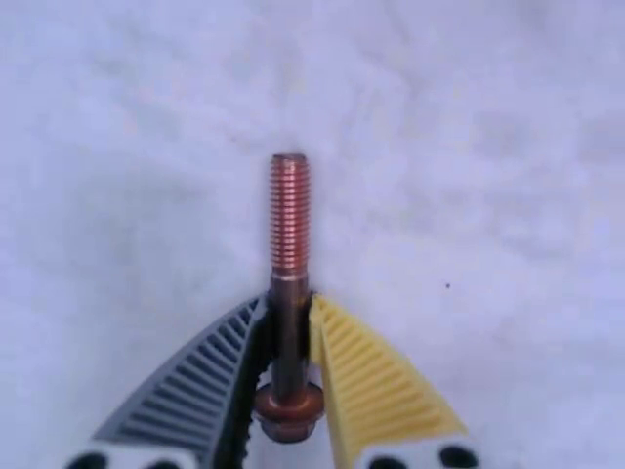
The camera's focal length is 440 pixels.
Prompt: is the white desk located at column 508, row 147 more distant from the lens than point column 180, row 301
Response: no

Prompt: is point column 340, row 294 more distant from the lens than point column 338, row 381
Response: yes

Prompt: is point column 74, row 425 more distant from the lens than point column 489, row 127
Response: yes

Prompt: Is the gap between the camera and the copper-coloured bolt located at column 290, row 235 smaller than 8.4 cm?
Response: no

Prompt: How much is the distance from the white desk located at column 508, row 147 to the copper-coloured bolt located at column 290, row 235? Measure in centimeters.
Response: About 5.5 cm.

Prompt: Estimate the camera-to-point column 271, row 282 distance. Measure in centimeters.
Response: I'd estimate 11.5 cm.

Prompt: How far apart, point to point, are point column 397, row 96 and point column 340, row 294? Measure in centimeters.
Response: Approximately 5.3 cm.

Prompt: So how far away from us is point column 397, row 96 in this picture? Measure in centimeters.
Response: I'd estimate 10.3 cm.

